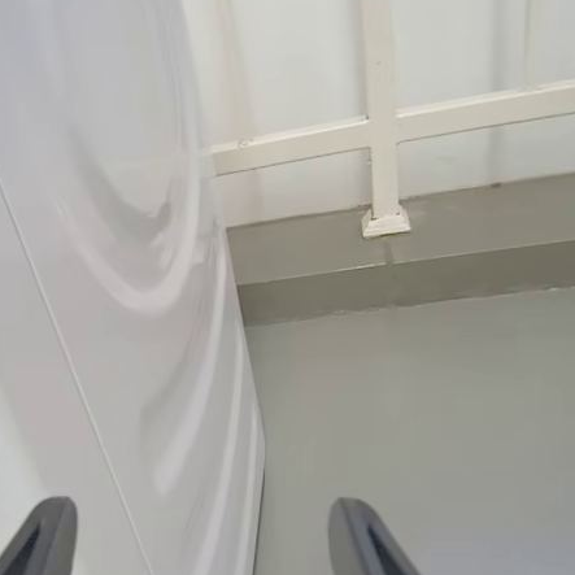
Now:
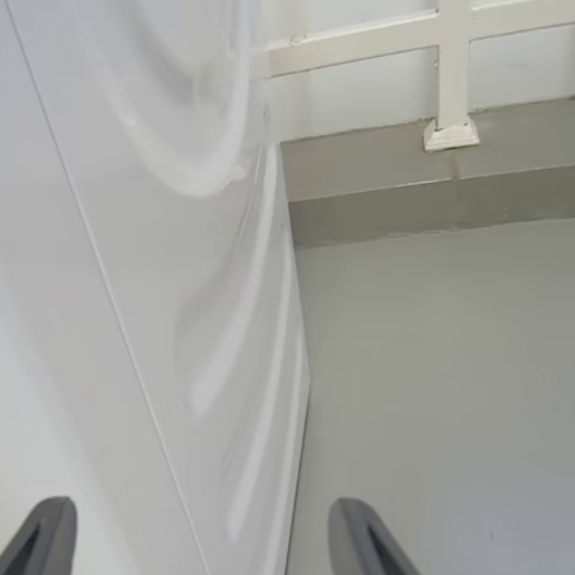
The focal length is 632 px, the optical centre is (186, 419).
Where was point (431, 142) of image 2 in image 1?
[368, 229]
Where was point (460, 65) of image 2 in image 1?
[390, 163]
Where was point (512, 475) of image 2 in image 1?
[448, 532]
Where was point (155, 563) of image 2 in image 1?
out of view
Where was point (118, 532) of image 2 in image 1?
out of view
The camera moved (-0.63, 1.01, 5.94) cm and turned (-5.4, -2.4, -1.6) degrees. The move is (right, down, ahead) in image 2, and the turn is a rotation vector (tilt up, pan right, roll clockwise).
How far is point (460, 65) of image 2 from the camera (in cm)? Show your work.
Match in image 1: (390, 163)
Lens distortion: too large to triangulate
Depth by eye: about 83.7 cm
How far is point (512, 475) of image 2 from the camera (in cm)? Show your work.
Match in image 1: (448, 532)
Lens distortion: small
Without the rotation = (448, 532) rotated by (5.4, 2.4, 1.6) degrees = (473, 481)
Disparity in x = 473 - 512 = -39 px
Pixels from centre = 473 - 186 = 287 px
Depth = (focal length * move right - pixels from centre * move ahead) / disparity = (632 * (-0.63) - 287 * 5.94) / (-39) = (-398.16 - 1704.78) / (-39) = -2102.94 / (-39) = 53.9 cm
